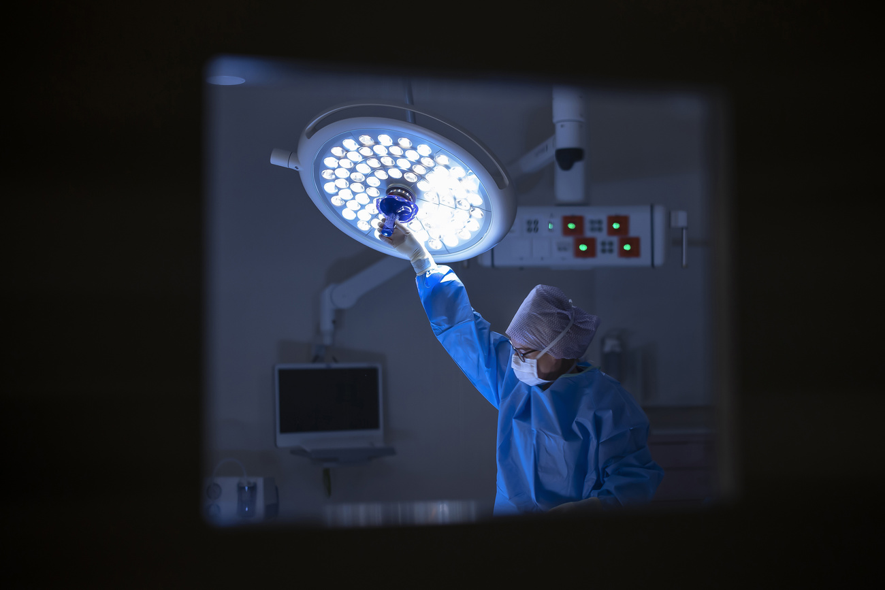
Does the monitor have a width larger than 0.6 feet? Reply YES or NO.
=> YES
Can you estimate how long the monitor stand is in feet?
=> 1.3 feet.
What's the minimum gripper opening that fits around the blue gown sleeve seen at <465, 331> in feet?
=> Around 0.5 feet, I'd say.
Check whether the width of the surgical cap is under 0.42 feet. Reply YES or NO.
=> NO
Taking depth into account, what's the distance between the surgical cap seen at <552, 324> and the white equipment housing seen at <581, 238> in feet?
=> Close to 1.8 feet.
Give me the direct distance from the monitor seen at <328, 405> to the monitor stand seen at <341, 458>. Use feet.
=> 0.7 feet
